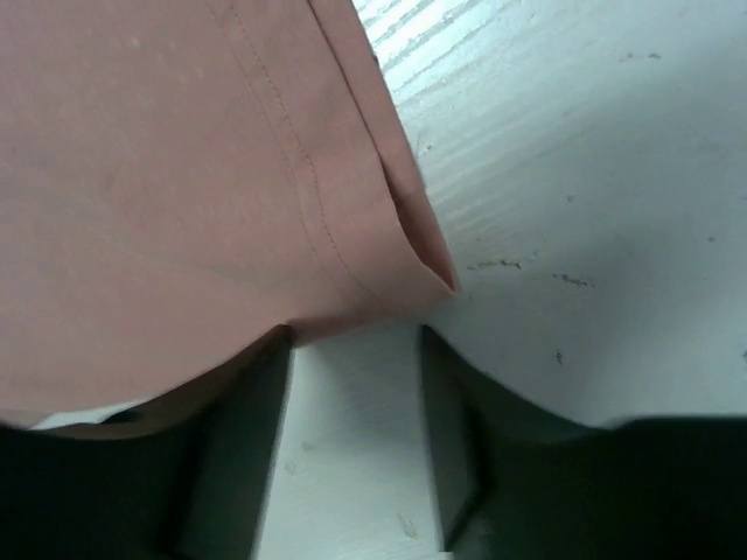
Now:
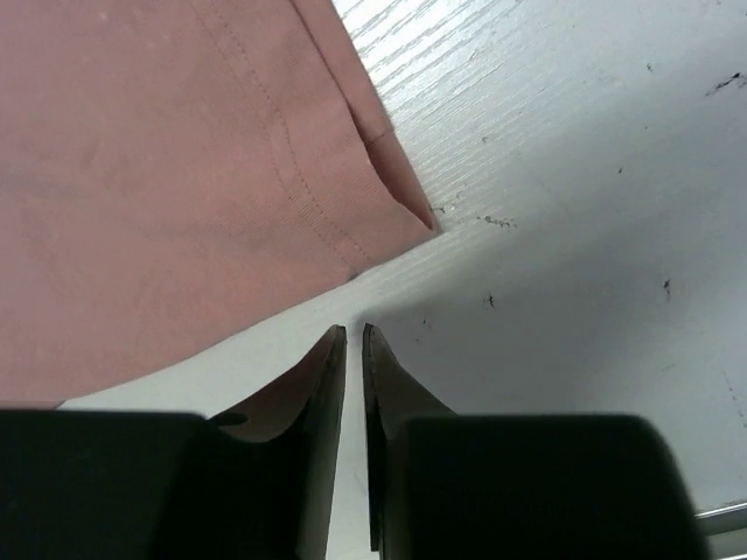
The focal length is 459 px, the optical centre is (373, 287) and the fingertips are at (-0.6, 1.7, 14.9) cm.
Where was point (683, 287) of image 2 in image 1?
out of view
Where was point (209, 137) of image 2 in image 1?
[235, 177]
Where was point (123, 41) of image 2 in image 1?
[154, 69]
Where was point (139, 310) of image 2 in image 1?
[151, 338]
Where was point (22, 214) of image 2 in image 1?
[36, 229]
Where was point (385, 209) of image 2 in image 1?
[410, 269]
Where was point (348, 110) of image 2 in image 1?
[381, 166]
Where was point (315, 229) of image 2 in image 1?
[337, 283]
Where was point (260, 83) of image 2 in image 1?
[293, 129]
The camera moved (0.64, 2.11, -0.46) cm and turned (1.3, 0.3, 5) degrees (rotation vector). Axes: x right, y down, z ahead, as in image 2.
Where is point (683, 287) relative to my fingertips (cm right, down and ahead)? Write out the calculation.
Same point in image 1: out of view, so can't triangulate
Depth ~ 13.2 cm
Right of the camera = (x - centre x) * depth / focal length = (683 - 373) * 13.2 / 459 = 8.9 cm
Down from the camera = (y - centre y) * depth / focal length = (287 - 287) * 13.2 / 459 = 0.0 cm
Offset = (right, down, depth) - fingertips = (8.9, 0.0, 13.2) - (-0.6, 1.7, 14.9) = (9.5, -1.7, -1.7) cm
Between the fingers? no
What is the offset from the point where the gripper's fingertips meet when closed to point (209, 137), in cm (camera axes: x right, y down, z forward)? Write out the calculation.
Same point in image 1: (235, 177)
Lens distortion: small
With the camera's turn undone = (235, 177) rotated by (-1.3, -0.3, -5) degrees = (224, 200)
Shift in y = 200 - 137 = 63 px
Pixels from centre = 200 - 287 = -87 px
Depth = (focal length * move down - pixels from centre * move ahead) / shift = (459 * 2.11 - (-87) * (-0.46)) / 63 = (968.49 - 40.02) / 63 = 928.47 / 63 = 14.7 cm
Right of the camera = (x - centre x) * depth / focal length = (209 - 373) * 14.7 / 459 = -5.3 cm
Down from the camera = (y - centre y) * depth / focal length = (137 - 287) * 14.7 / 459 = -4.8 cm
Offset = (right, down, depth) - fingertips = (-5.3, -4.8, 14.7) - (-0.6, 1.7, 14.9) = (-4.7, -6.5, -0.2) cm
Between the fingers? no
